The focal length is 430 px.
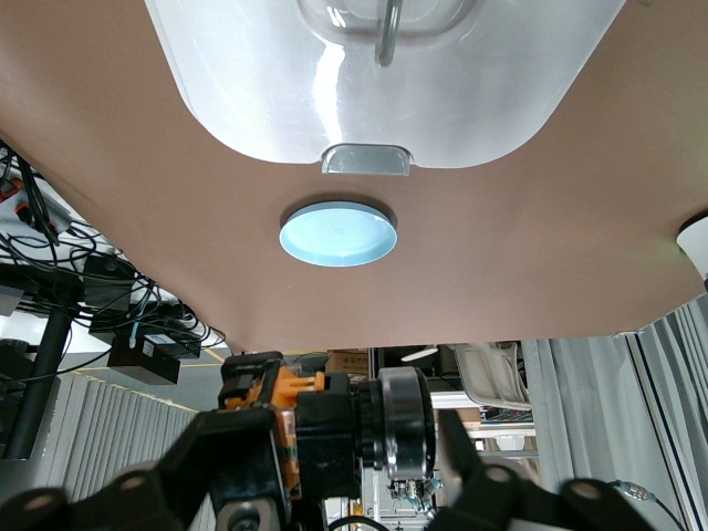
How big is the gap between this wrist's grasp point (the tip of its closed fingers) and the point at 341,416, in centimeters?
0.6

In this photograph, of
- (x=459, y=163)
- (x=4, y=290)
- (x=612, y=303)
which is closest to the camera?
(x=459, y=163)

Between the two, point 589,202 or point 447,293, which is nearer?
point 589,202

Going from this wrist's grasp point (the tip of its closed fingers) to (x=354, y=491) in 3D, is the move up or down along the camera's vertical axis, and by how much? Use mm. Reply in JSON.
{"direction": "down", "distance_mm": 29}

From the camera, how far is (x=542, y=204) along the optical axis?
2.042 ft

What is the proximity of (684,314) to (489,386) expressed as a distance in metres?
0.709

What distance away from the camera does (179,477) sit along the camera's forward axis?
0.388 ft

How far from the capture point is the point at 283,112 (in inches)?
10.33

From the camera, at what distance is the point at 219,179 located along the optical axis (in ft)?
1.830

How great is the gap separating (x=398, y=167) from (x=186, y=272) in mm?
610

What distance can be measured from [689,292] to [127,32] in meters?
1.133

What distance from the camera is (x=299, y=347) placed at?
1.259 meters

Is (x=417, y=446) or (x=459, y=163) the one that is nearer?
(x=417, y=446)

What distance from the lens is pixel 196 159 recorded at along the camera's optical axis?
0.524 metres

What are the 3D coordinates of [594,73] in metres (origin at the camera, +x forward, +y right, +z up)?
(0.421, 0.236, 0.192)

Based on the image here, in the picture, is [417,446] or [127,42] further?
[127,42]

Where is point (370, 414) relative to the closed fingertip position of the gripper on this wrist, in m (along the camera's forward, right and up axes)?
(0.008, 0.016, 0.001)

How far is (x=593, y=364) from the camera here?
5.344 feet

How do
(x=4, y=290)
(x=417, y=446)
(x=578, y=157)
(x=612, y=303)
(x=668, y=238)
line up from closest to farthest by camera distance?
(x=417, y=446) < (x=578, y=157) < (x=668, y=238) < (x=4, y=290) < (x=612, y=303)

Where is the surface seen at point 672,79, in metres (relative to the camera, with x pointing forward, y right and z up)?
(0.429, 0.319, 0.191)

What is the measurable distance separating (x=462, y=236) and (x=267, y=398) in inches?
22.56

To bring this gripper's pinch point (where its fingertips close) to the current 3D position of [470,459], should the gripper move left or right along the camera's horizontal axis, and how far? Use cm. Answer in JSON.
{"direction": "right", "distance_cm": 4.2}

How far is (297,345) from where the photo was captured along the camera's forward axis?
1.247 m

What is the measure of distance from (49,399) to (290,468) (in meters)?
0.877

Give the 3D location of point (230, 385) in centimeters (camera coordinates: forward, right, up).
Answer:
(21.9, -6.5, -6.1)

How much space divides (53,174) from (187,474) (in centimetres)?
56.3

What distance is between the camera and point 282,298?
3.024ft
